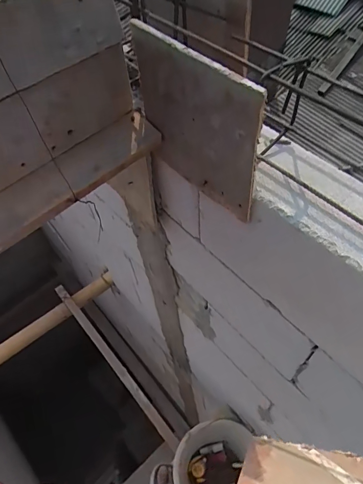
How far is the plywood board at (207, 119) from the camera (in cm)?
42.8
